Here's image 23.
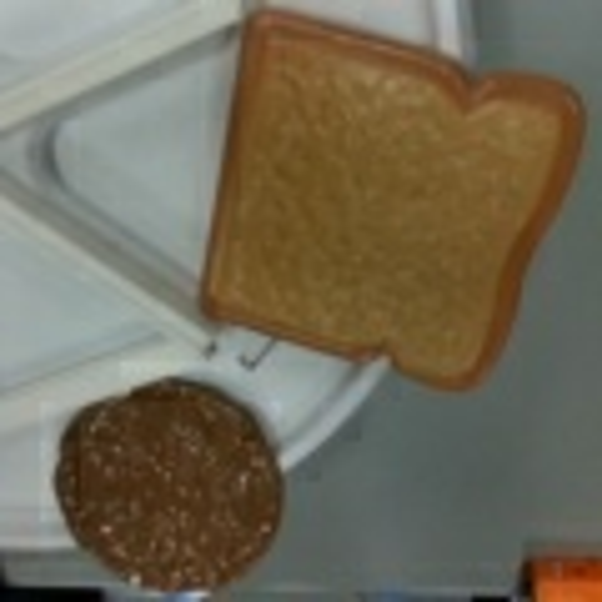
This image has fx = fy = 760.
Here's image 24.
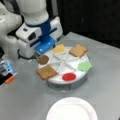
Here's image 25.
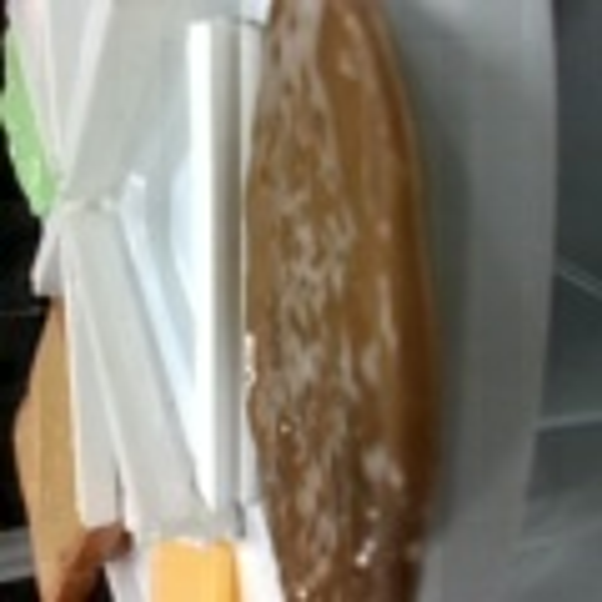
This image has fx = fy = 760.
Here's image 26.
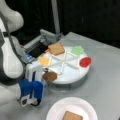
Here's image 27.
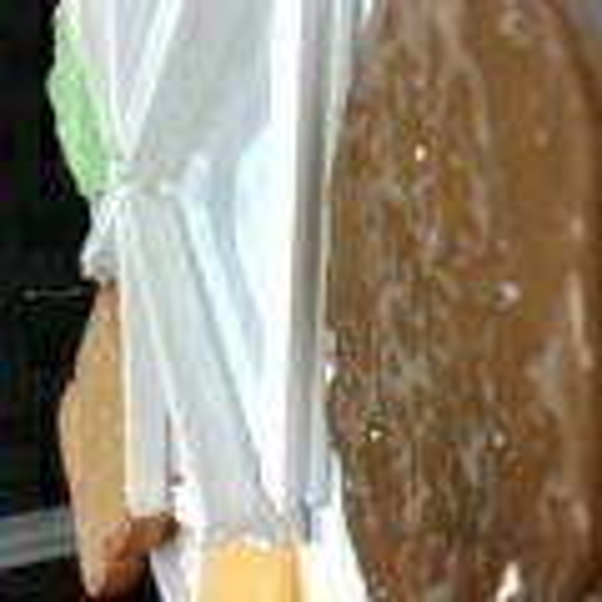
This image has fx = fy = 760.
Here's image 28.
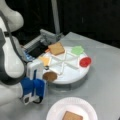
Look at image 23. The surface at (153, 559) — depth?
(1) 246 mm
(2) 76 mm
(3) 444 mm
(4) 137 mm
(1)
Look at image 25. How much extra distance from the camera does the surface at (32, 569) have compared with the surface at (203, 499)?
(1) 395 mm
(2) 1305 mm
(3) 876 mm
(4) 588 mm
(1)
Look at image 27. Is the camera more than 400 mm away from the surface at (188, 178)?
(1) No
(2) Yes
(1)
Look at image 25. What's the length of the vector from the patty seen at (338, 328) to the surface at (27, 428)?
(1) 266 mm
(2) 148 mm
(1)
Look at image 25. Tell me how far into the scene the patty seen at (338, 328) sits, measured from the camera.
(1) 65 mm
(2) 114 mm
(1)
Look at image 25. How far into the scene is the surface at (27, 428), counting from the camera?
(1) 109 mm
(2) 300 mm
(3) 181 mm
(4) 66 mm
(2)
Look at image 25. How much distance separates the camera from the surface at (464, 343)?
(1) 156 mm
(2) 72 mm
(2)
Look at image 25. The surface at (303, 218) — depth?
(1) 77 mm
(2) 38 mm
(1)
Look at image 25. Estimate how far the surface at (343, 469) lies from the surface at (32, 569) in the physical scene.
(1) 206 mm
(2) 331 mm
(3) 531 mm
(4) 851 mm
(3)
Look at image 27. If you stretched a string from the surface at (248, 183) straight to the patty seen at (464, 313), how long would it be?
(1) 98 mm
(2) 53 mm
(1)
